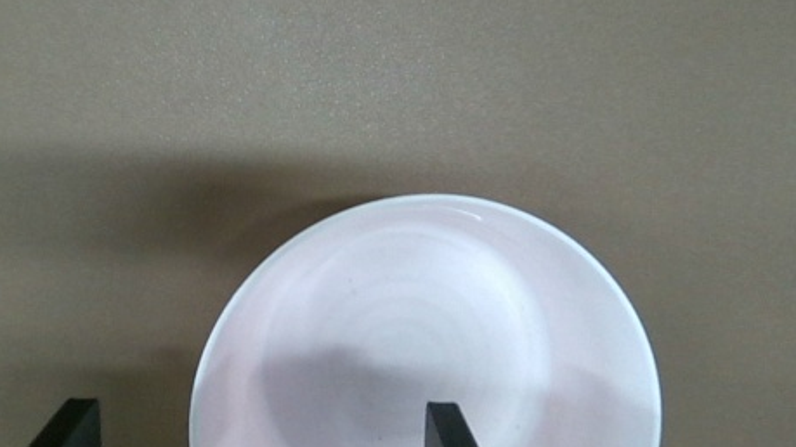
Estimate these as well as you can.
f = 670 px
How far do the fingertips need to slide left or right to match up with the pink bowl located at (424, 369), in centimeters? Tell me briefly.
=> 4.8 centimeters to the right, approximately.
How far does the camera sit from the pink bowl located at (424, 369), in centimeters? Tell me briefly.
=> About 21.2 centimeters from the camera.
